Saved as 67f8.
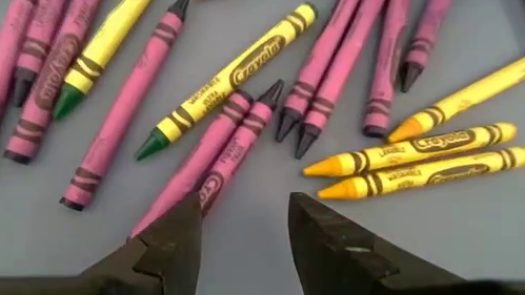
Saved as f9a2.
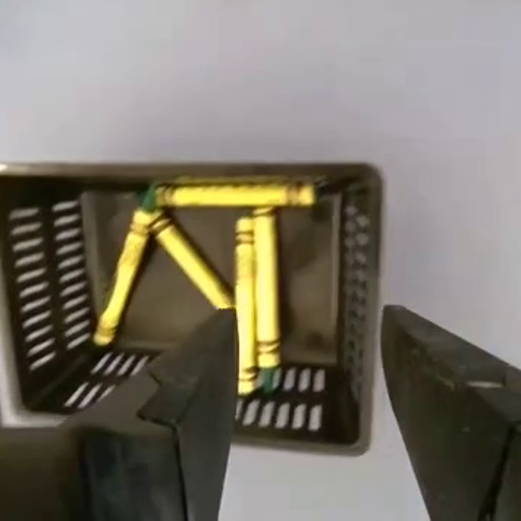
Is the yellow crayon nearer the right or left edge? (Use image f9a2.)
left

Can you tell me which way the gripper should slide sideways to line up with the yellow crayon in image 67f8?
right

